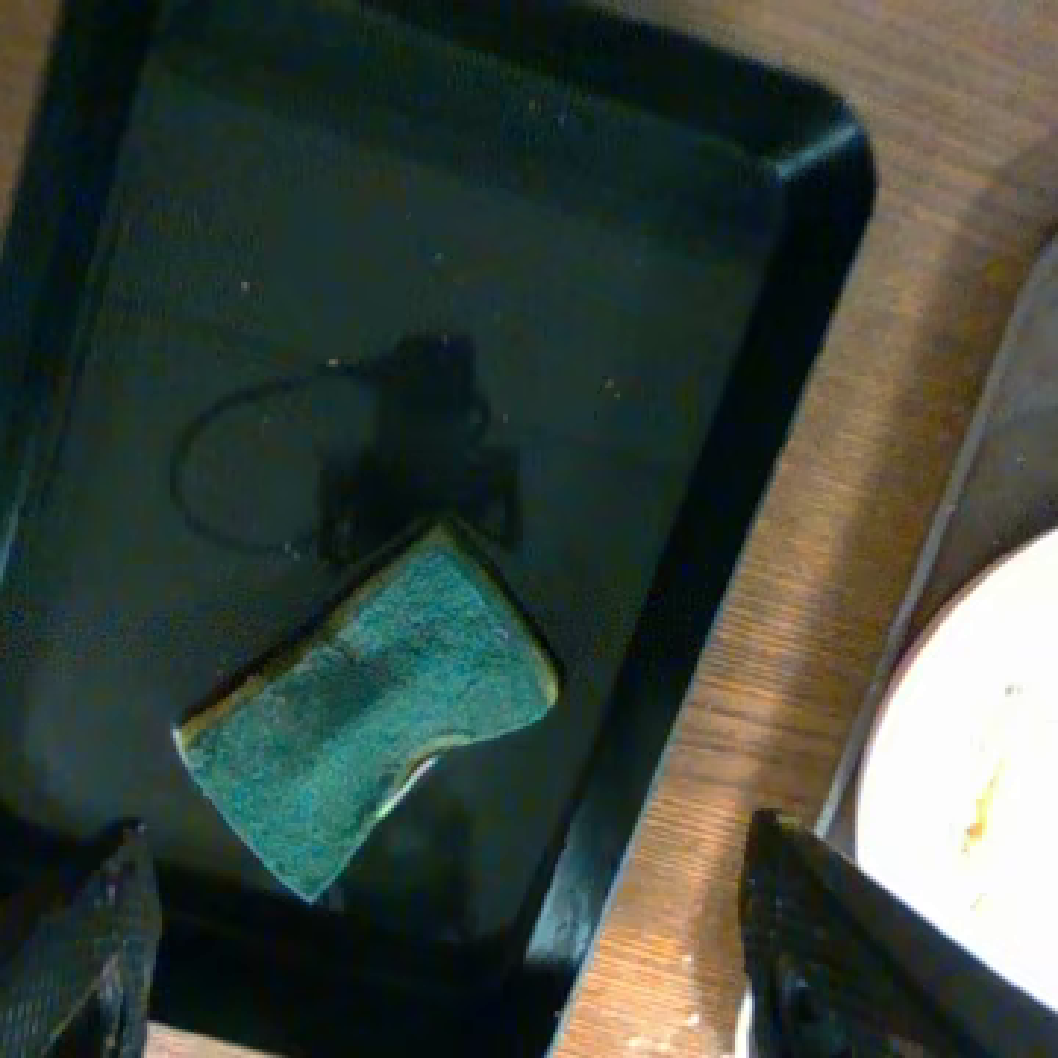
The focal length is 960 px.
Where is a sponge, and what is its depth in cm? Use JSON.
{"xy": [415, 674], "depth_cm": 24.5}
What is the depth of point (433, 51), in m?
0.25
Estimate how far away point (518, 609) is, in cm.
25.6
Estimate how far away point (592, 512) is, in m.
0.27
